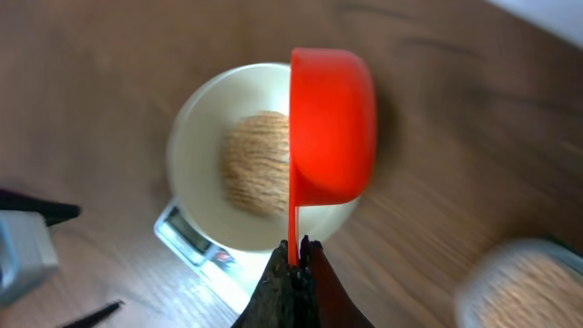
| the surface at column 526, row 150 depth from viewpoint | 318 millimeters |
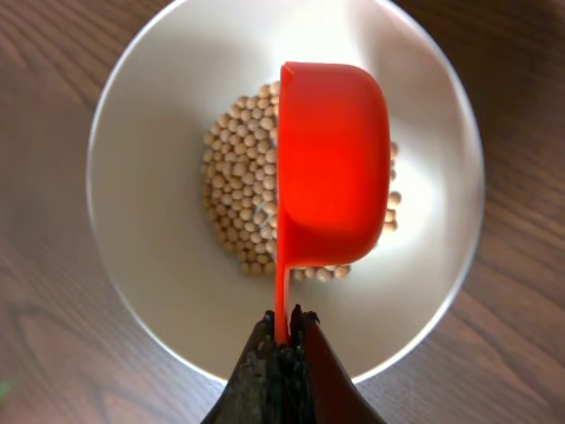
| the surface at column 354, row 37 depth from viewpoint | 149 millimeters |
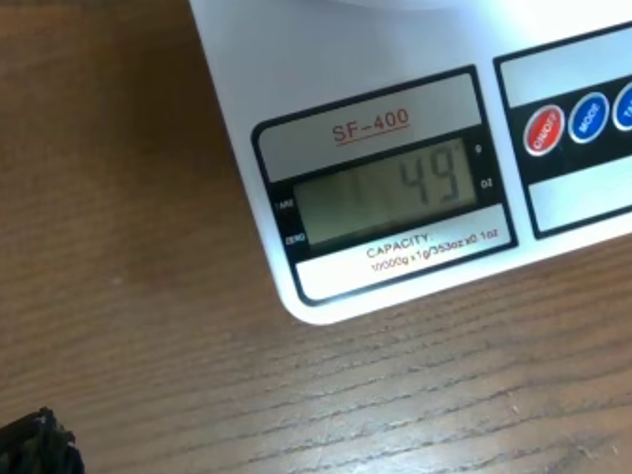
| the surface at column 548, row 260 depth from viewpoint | 194 millimeters |
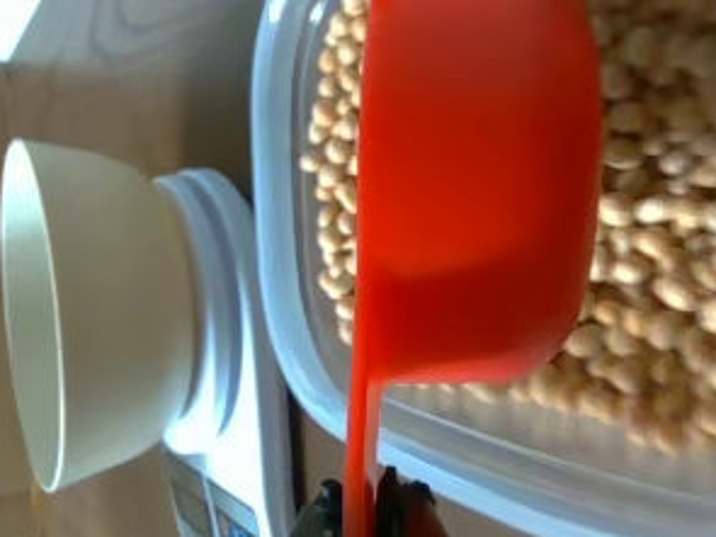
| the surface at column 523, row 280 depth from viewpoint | 96 millimeters |
